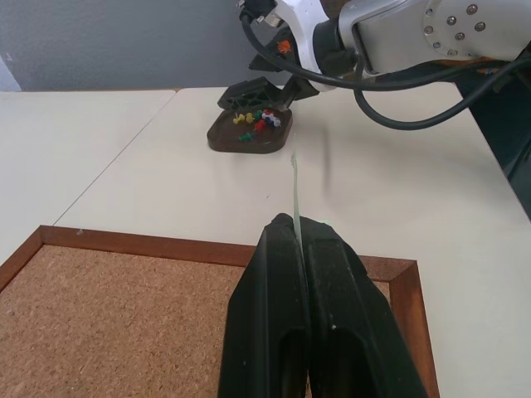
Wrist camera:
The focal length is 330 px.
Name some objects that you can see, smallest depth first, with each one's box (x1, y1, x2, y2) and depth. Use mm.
1. cork board: [0, 226, 439, 398]; 205 mm
2. brown tray: [207, 109, 292, 153]; 368 mm

